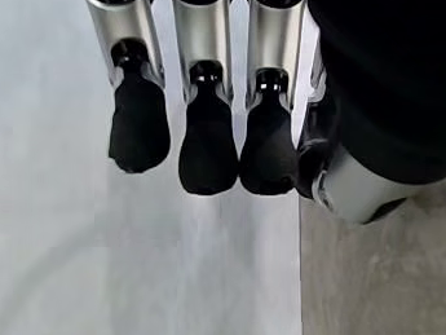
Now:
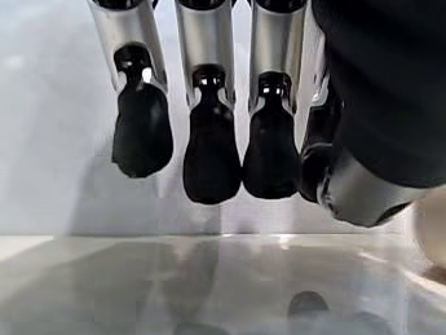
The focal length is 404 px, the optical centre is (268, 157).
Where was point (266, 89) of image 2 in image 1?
moved
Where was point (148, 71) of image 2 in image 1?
moved
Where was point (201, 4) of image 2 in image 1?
on the gripper
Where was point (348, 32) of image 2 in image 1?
on the gripper
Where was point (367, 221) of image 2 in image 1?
on the gripper
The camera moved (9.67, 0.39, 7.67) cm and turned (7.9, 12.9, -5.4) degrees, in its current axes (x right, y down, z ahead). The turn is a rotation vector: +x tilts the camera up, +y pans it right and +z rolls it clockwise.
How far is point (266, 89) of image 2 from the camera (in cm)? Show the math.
In image 1: it moved, so can't triangulate
Depth by eye: about 14.4 cm
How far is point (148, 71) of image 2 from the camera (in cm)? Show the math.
In image 1: it moved, so can't triangulate
Depth by eye: about 12.9 cm
